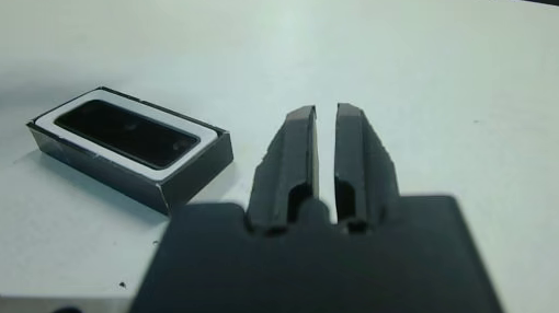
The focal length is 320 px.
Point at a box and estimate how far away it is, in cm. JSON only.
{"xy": [166, 188], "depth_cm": 15.6}
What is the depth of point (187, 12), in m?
0.45
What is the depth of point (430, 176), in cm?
19.4
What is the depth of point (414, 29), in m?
0.43
